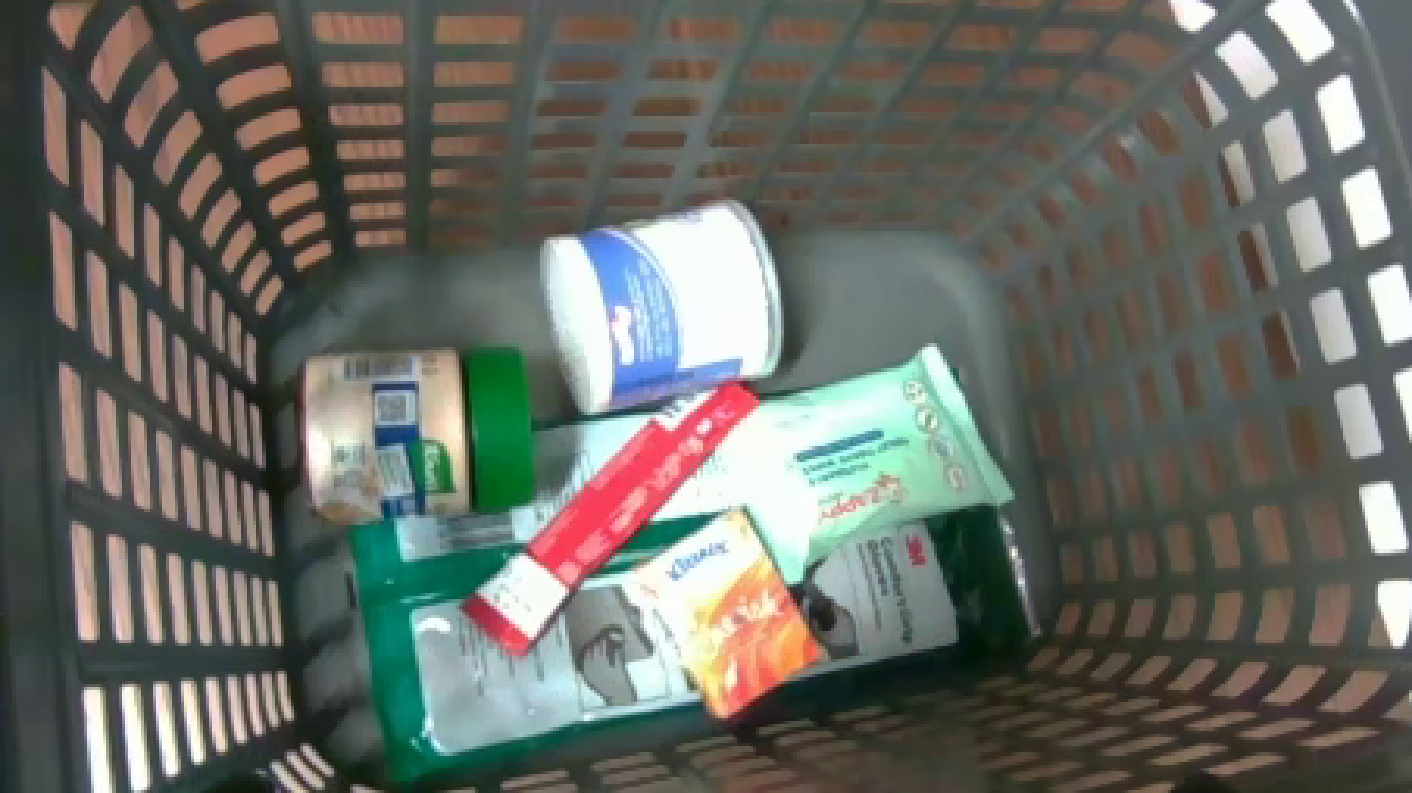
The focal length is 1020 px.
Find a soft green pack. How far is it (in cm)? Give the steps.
Location: (866, 457)
Edge pixels: (835, 386), (887, 526)
Size in the image = √((887 − 835)² + (526 − 386)²) = 149 px
True size ≈ 7.1 cm
Depth = focal length × true size ÷ size in the image = 1020 × 7.1 ÷ 149 = 48.6 cm
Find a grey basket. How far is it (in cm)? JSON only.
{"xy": [1123, 142], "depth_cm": 42.9}
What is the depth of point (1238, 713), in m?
0.351
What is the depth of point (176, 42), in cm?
27.7
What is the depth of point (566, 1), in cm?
31.0
